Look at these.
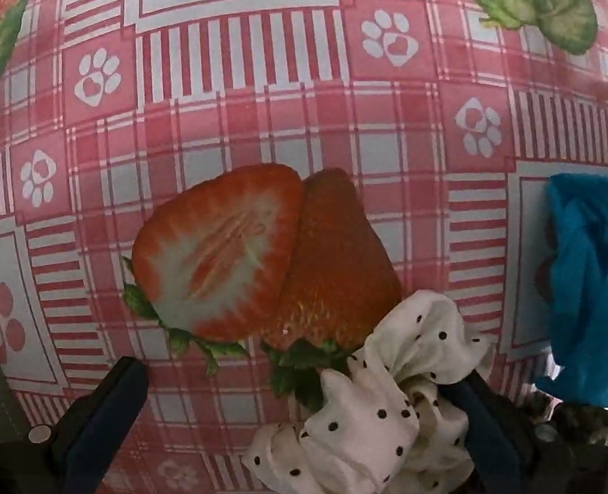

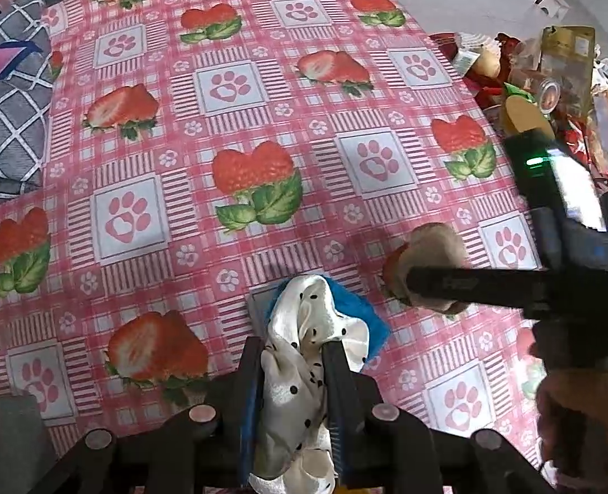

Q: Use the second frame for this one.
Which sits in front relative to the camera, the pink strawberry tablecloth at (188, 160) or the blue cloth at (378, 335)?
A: The blue cloth.
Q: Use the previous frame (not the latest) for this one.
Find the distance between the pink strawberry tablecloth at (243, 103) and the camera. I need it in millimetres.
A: Roughly 93 millimetres.
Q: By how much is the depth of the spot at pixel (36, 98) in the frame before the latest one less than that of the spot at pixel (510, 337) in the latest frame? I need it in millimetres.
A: 218 millimetres.
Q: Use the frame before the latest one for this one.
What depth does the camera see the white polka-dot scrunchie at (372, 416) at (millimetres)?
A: Roughly 78 millimetres.
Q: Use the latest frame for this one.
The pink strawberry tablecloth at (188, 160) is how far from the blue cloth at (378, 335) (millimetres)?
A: Roughly 228 millimetres.
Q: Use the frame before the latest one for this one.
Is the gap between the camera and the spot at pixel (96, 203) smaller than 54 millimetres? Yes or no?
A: No.
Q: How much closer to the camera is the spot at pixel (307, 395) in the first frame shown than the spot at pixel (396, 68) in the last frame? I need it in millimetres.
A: 277 millimetres.
